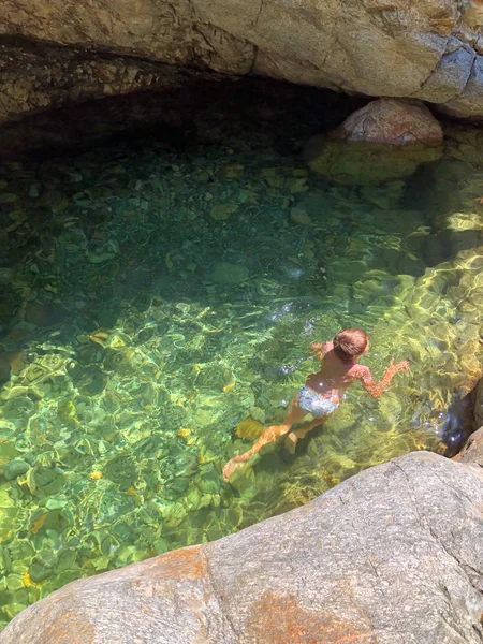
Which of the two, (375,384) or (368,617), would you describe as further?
(375,384)

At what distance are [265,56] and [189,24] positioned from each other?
1.11 m

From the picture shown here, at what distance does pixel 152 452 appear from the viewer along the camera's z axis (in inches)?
187

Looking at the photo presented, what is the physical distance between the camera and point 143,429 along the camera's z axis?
4891 mm

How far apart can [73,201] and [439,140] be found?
521 centimetres

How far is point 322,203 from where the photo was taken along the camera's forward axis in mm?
7184

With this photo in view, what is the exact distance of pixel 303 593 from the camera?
2844 millimetres

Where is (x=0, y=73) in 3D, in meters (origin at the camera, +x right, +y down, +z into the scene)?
(-3.25, -3.35, 7.66)

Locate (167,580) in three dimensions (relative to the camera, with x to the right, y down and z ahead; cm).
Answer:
(-39, 138, 303)

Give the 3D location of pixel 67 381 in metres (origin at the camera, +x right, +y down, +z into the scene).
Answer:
(-1.59, 0.54, 5.18)

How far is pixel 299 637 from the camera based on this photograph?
2678 mm

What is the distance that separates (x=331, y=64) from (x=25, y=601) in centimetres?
678

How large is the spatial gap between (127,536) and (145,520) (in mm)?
177

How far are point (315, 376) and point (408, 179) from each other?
12.4 feet

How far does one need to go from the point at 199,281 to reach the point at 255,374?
137 centimetres

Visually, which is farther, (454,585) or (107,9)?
(107,9)

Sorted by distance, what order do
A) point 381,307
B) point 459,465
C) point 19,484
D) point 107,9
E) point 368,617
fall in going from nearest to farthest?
point 368,617, point 459,465, point 19,484, point 381,307, point 107,9

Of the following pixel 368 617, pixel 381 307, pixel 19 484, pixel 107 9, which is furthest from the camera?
pixel 107 9

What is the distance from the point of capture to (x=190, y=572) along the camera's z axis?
309 cm

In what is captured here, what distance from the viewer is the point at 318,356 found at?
5480mm

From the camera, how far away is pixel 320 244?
6.64 m

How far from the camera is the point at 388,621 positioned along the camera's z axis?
2.69 metres
